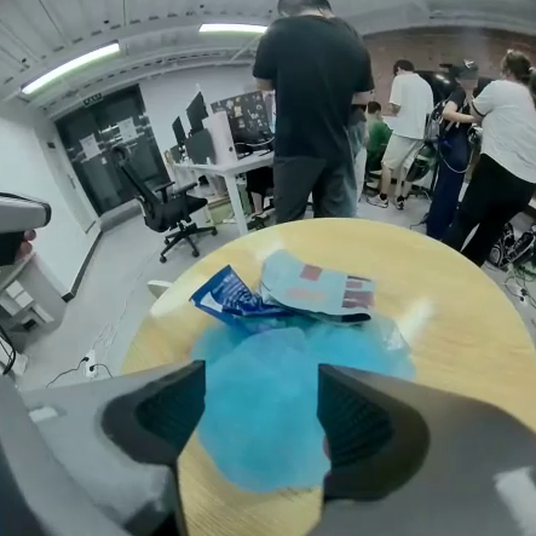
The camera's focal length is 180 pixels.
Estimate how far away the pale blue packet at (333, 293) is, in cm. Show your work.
True span: about 15.2 cm
Opposite edges: (262, 272), (372, 305)
Span in the image = sqrt((372 - 262)^2 + (305 - 272)^2) = 115 px
Distance = focal length * true span / span in the image = 180 * 15.2 / 115 = 23.8 cm
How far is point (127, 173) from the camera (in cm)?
115.9
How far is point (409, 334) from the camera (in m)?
0.174
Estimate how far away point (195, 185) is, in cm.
142.4
